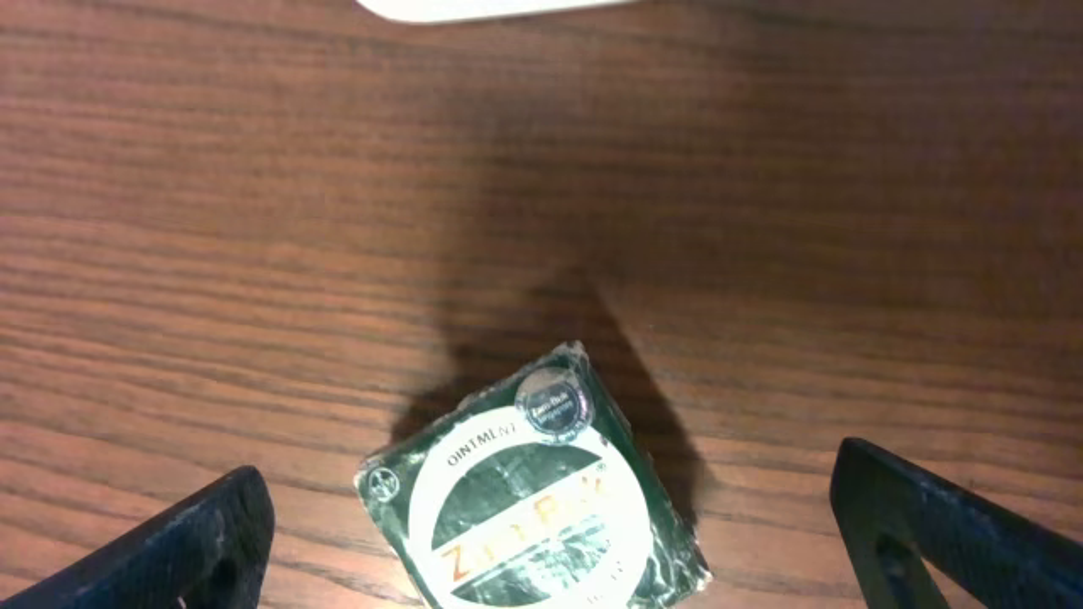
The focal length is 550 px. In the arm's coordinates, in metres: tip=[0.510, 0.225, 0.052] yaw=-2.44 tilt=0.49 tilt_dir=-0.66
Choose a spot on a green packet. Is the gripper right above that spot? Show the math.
Green packet: at (516, 499)
Spot straight below the gripper: (548, 469)
Error right in the image ≈ -0.006 m
Error up in the image ≈ -0.008 m
Image right, in the arm's axes = (cos(yaw), sin(yaw)) = (cos(-2.44), sin(-2.44)) = (-0.764, -0.645)
Image up, in the arm's axes = (-sin(yaw), cos(yaw)) = (0.645, -0.764)
Move = error right × image right + error up × image up = -0.006 × (-0.764, -0.645) + (-0.008) × (0.645, -0.764) = (-0.001, 0.010) m
Goal = tip + move = (0.510, 0.225) + (-0.001, 0.010) = (0.509, 0.235) m
Distance to move = √((-0.001)² + 0.010²) = 0.010 m
Lined up (within 0.02 m)? 0.010 < 0.02, so yes
